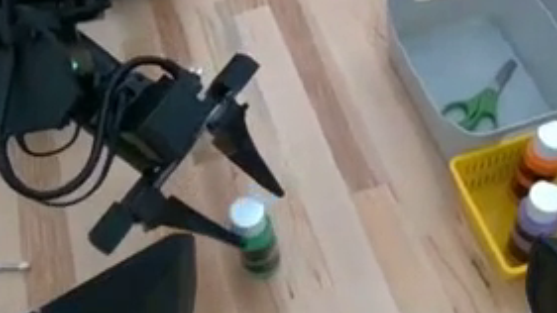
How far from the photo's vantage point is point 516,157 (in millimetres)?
566

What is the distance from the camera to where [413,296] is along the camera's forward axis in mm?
552

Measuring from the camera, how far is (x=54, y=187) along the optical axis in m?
0.647

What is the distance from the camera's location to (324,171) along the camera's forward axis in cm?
62.7

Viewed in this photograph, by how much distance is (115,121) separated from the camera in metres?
0.452

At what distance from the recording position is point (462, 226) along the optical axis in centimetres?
58.0

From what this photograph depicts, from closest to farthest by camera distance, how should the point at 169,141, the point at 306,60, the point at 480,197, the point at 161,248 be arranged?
the point at 161,248
the point at 169,141
the point at 480,197
the point at 306,60

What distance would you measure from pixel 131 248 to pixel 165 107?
225mm

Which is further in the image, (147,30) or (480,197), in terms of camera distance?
(147,30)

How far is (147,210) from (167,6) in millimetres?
381

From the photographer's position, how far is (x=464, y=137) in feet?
1.814

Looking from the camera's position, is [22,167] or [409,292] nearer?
[409,292]

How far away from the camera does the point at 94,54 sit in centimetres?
46.5

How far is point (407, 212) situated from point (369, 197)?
3.8 centimetres

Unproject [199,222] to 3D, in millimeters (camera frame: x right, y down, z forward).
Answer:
(-58, 49, 479)

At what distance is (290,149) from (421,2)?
0.207 meters

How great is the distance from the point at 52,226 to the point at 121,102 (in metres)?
0.225

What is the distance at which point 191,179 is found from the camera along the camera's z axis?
2.088 ft

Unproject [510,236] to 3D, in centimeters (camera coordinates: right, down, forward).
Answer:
(19.8, 6.8, 53.9)

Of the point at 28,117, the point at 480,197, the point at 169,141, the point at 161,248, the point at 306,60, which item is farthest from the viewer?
the point at 306,60

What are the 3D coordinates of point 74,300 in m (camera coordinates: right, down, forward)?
(-0.025, 0.017, 0.079)

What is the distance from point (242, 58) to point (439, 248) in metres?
0.245

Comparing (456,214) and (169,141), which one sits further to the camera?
(456,214)
